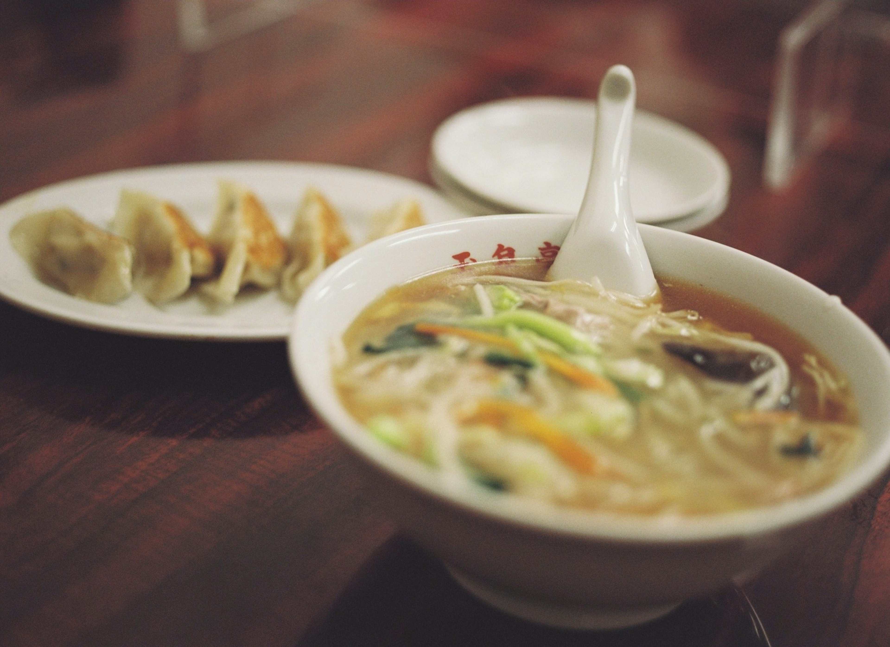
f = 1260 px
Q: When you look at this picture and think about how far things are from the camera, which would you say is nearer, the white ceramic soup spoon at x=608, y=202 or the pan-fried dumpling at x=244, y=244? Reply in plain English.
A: In the depth comparison of the white ceramic soup spoon at x=608, y=202 and the pan-fried dumpling at x=244, y=244, the closer one is the white ceramic soup spoon.
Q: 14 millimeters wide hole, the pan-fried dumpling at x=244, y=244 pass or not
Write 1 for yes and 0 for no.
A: 0
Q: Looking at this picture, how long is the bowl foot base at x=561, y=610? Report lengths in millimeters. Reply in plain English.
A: The span of the bowl foot base at x=561, y=610 along its longest direction is 67 millimeters.
